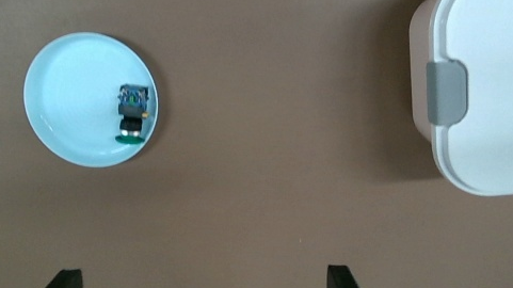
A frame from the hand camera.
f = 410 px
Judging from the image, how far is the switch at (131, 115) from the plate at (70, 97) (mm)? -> 103 mm
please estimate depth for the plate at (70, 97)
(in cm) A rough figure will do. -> 58 cm
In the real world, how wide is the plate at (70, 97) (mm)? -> 187 mm
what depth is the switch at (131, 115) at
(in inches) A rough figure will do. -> 22 in
